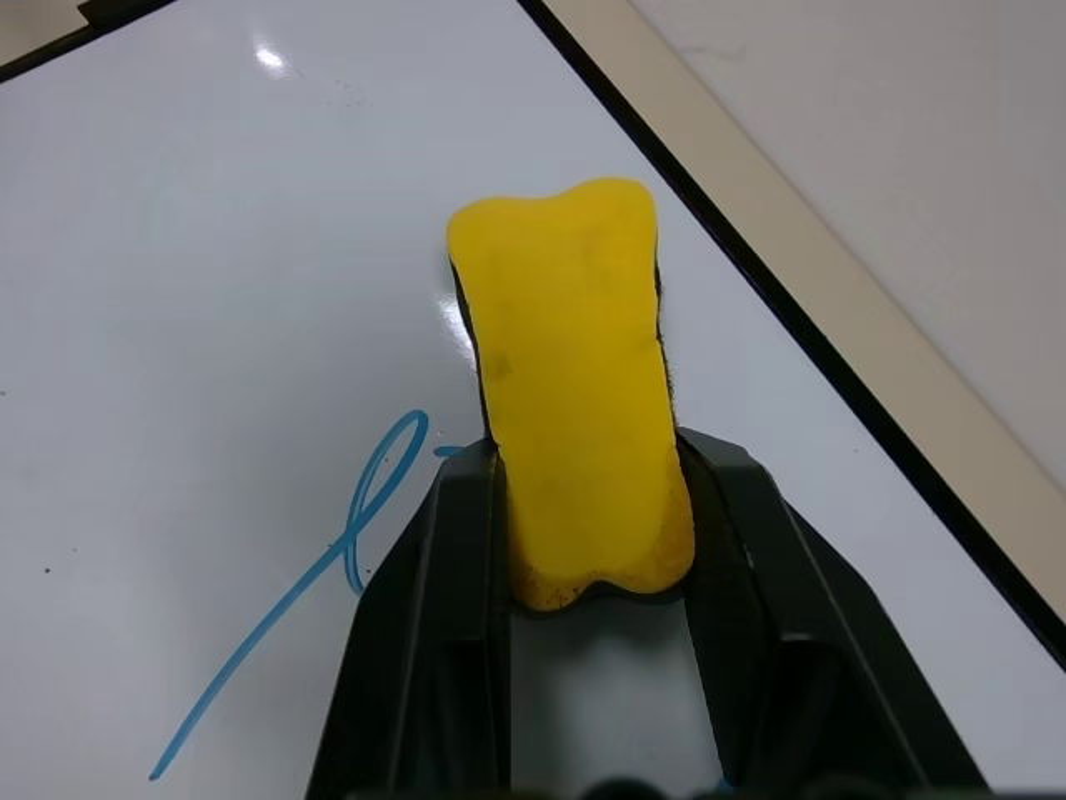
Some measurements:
### What's the yellow eraser's width? Answer in centimetres.
2.7 centimetres

### From where this photo was taken, how far away is the yellow eraser? Answer in centimetres.
9.5 centimetres

